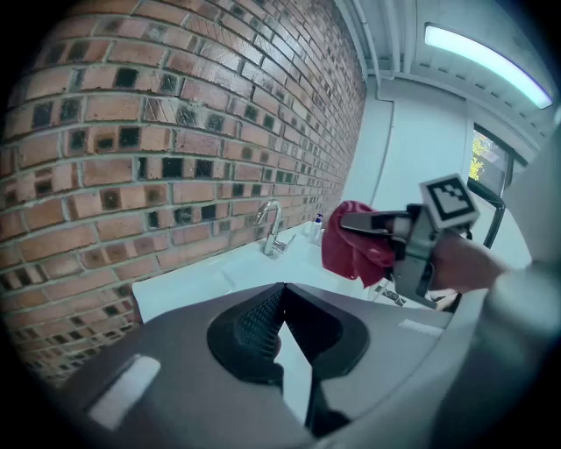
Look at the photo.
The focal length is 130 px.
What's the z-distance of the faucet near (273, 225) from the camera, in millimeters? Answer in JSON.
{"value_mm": 532}

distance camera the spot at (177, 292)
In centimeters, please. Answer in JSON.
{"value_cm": 28.4}

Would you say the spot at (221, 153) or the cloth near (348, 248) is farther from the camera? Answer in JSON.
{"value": "spot at (221, 153)"}

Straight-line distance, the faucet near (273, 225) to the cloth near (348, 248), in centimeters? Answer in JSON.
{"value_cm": 37.3}

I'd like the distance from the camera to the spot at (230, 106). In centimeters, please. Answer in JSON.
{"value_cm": 26.1}

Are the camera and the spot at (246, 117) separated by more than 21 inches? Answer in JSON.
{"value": false}

